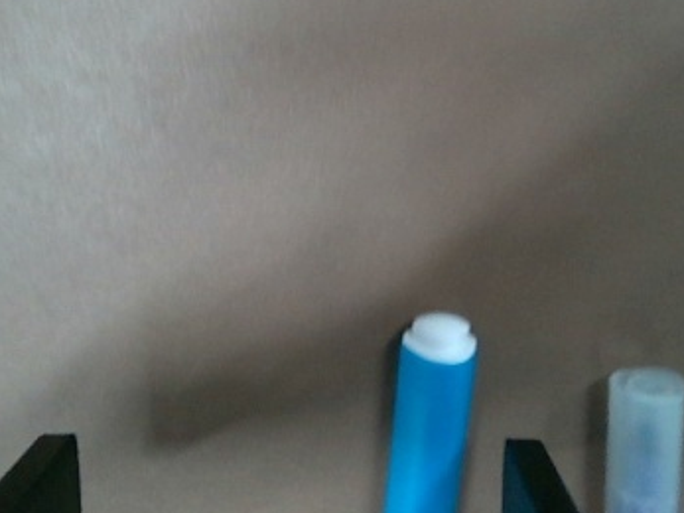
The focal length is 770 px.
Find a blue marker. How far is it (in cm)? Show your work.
Pixel: (422, 486)
Edges: (386, 480), (459, 487)
Size in pixels = √((459 − 386)² + (487 − 480)²) = 73 px
True size ≈ 1.6 cm
Depth = focal length × true size ÷ size in pixels = 770 × 1.6 ÷ 73 = 16.9 cm
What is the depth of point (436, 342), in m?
0.157
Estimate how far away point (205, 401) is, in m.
0.172
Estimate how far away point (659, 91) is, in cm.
15.7
